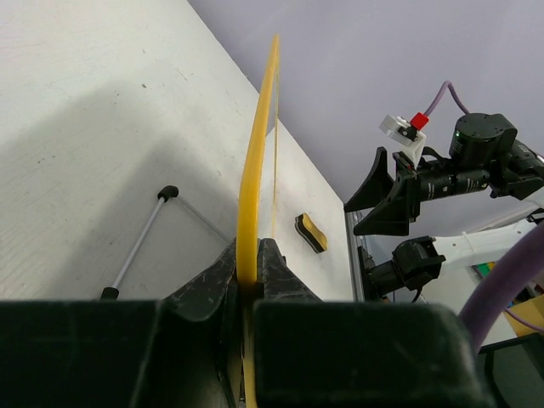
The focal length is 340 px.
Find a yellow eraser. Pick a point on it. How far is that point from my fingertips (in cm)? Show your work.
Where the fingertips would meet: at (253, 244), depth ≈ 14.9 cm
Yellow eraser: at (304, 225), depth ≈ 54.9 cm
Forward = object depth − fingertip depth = 54.9 − 14.9 = 40.0 cm
Right of the fingertips ≈ 7.0 cm
Down from the fingertips ≈ 1.3 cm
Total distance = √(forward² + right² + down²) = √(40.0² + 7.0² + 1.3²) = 40.6 cm
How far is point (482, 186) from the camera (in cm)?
47.9
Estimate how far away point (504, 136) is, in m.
0.435
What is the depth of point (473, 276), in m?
2.363
